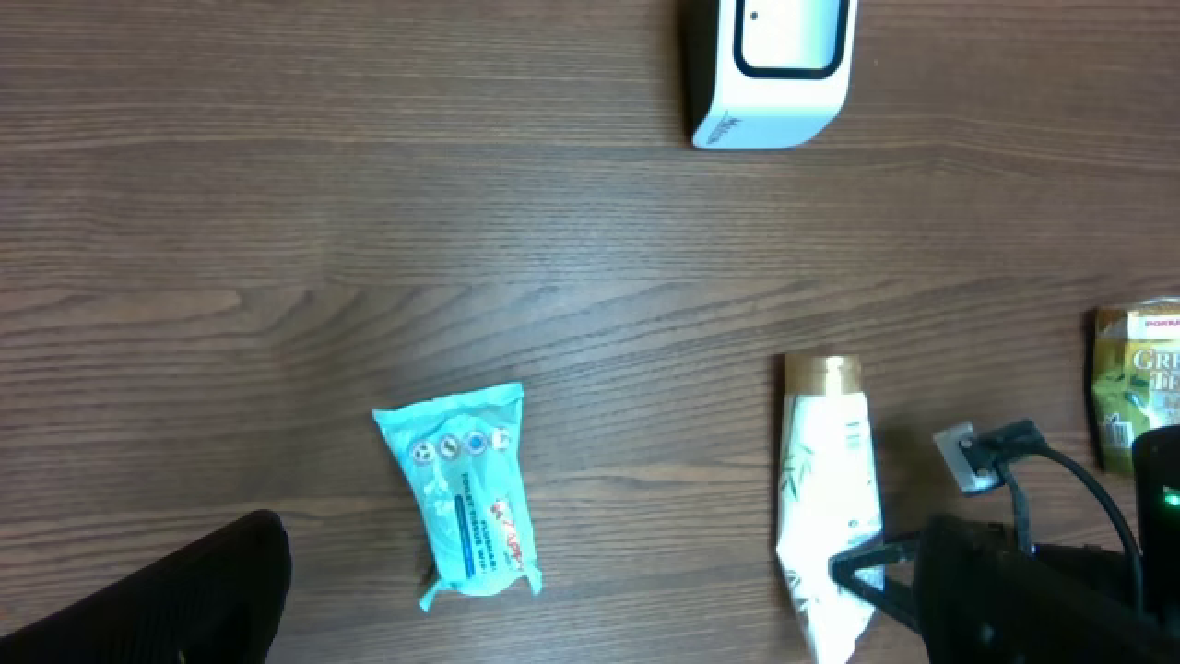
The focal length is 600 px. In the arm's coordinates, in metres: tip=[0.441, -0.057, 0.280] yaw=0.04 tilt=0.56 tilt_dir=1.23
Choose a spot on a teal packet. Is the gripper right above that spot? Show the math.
Teal packet: at (452, 434)
Going straight down, the gripper lands at: (488, 415)
Offset right in the picture ≈ -0.020 m
Offset up in the picture ≈ -0.011 m
Picture right, in the arm's axes = (cos(yaw), sin(yaw)) = (cos(0.04), sin(0.04)) = (0.999, 0.040)
Picture up, in the arm's axes = (-sin(yaw), cos(yaw)) = (-0.040, 0.999)
Move = offset right × picture right + offset up × picture up = -0.020 × (0.999, 0.040) + (-0.011) × (-0.040, 0.999) = (-0.020, -0.012) m
New position = tip + move = (0.441, -0.057) + (-0.020, -0.012) = (0.421, -0.069) m
Distance to move = √((-0.020)² + (-0.012)²) = 0.023 m
Lined up (within 0.02 m)? 0.023 ≥ 0.02, so no
